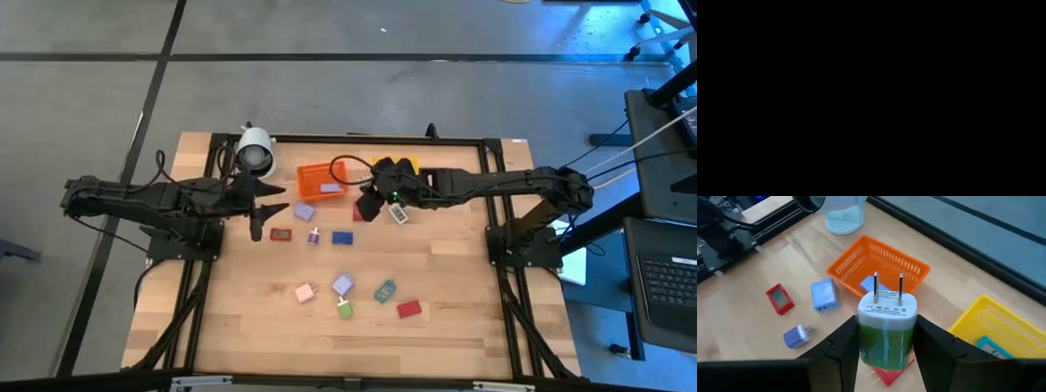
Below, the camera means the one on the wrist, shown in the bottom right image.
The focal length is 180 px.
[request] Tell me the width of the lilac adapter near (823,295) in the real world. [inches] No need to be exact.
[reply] I'd estimate 2 inches.
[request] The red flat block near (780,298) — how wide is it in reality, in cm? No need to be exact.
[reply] About 4 centimeters, judging by the image.
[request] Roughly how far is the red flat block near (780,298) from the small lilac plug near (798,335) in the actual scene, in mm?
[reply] approx 105 millimeters
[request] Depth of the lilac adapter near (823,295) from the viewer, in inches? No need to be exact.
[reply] Roughly 13 inches from the viewpoint.
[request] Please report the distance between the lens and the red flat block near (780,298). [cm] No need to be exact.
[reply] Maybe 36 centimeters.
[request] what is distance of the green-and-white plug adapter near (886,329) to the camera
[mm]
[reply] Estimated at 86 millimeters.
